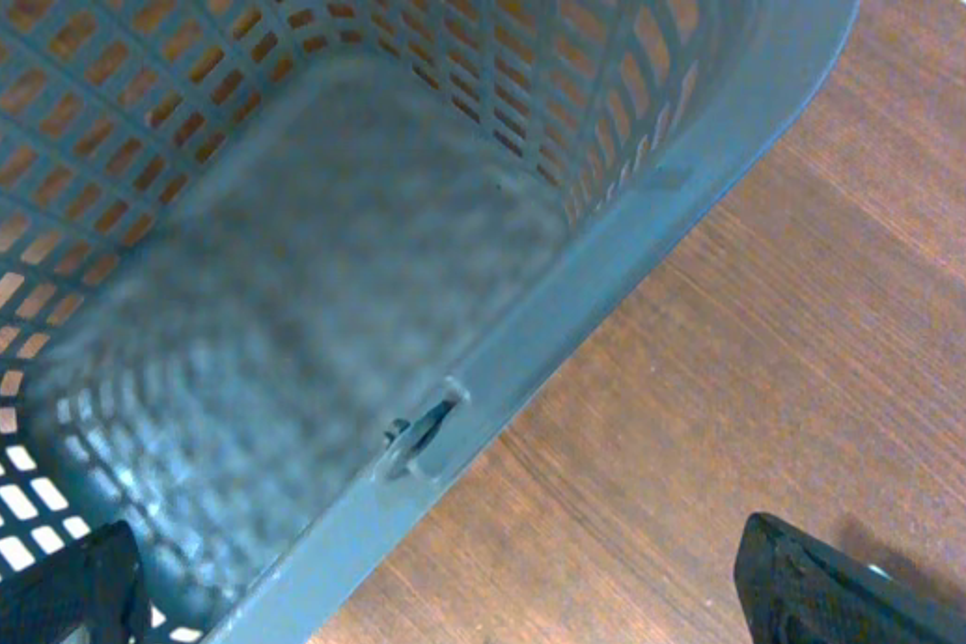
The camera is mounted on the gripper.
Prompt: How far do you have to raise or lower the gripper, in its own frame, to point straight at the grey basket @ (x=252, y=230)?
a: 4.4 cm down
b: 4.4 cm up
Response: a

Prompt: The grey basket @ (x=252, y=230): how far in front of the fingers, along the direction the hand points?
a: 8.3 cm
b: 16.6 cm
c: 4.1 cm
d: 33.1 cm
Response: d

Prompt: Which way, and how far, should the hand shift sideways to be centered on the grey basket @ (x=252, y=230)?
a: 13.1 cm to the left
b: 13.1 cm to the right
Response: a

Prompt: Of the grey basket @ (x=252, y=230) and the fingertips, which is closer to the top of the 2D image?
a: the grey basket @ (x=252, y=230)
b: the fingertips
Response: a

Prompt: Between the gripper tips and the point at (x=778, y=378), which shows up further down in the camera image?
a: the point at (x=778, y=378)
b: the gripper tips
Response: b

